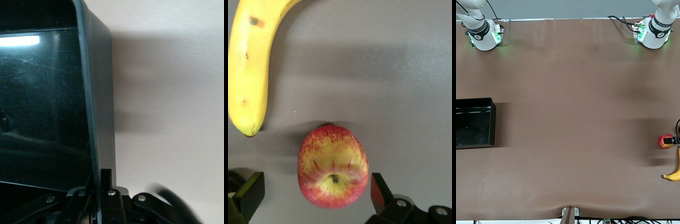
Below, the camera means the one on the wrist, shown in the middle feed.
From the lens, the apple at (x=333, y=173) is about 15 centimeters away.
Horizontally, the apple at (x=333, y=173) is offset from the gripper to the right.
